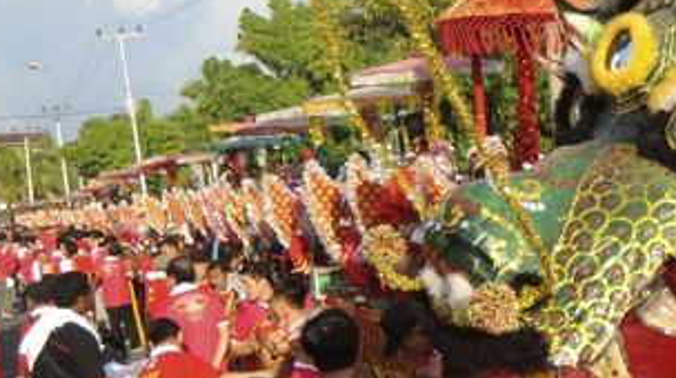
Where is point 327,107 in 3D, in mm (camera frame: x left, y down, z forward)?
(126, -1046, 13918)

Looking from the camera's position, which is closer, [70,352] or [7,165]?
[70,352]

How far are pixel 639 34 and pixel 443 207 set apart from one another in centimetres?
55

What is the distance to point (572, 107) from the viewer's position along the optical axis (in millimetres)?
2420

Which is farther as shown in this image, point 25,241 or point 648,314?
point 25,241

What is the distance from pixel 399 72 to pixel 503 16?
141 inches

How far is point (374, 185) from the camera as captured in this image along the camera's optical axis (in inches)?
290

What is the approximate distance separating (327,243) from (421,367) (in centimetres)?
298

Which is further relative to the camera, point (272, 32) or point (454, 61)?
point (272, 32)

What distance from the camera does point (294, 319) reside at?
231 inches

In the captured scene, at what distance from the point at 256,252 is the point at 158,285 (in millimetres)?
1152

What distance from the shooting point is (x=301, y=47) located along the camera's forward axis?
34.0m

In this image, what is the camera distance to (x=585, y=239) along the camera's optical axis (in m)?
2.00

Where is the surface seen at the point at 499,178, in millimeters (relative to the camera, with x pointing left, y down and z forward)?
(-300, -18, 2000)

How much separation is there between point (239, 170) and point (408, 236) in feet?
61.5

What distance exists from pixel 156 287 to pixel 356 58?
12.4 metres

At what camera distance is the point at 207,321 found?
277 inches

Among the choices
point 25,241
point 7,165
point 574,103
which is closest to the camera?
point 574,103

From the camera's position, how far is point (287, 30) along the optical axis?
35046mm

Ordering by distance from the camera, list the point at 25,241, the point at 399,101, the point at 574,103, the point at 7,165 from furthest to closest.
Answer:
the point at 7,165 → the point at 25,241 → the point at 399,101 → the point at 574,103

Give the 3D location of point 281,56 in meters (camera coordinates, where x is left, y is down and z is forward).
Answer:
(1.83, -4.30, 35.14)

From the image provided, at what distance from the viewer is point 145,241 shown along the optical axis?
2245 centimetres

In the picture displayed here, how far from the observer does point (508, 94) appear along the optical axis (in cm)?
1150
